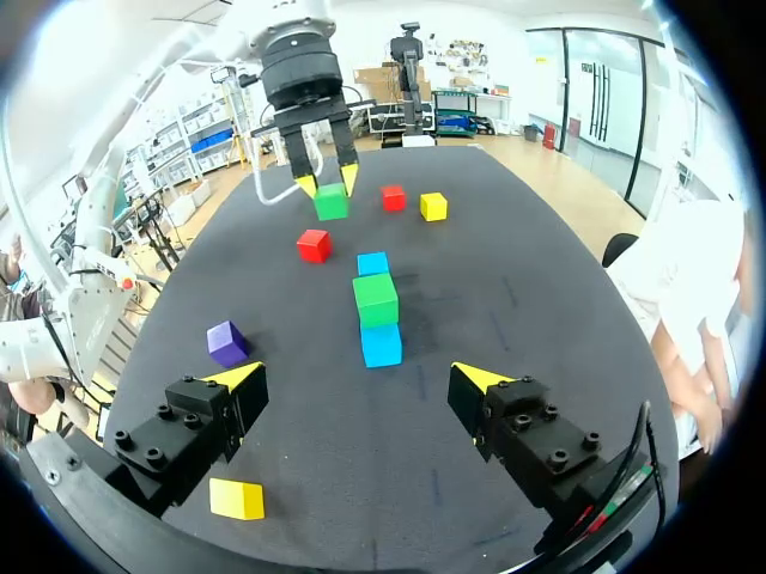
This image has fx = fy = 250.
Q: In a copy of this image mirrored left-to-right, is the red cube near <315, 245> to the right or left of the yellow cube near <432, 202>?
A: right
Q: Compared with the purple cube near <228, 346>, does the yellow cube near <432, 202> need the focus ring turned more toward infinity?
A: yes
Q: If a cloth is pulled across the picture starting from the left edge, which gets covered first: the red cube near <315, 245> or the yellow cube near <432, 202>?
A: the red cube
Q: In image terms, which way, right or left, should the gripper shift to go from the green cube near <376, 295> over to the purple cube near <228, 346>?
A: left
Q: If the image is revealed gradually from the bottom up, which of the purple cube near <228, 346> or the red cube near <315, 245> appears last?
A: the red cube
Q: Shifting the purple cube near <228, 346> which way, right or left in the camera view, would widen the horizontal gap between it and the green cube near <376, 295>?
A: left
